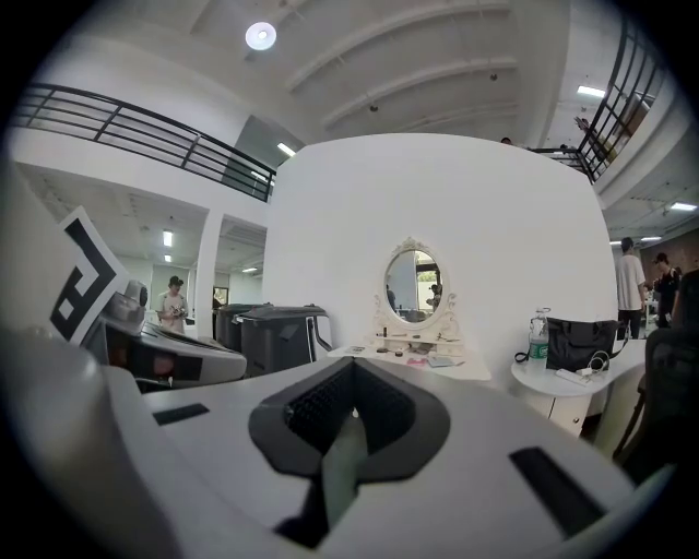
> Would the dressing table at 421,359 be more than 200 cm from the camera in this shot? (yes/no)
no
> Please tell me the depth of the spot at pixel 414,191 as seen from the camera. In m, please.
1.281 m
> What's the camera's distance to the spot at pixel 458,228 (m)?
1.077 m
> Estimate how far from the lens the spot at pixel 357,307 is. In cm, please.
147.4 cm
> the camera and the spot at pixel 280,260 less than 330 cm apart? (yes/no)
yes
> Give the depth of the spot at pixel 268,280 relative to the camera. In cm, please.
241.2 cm
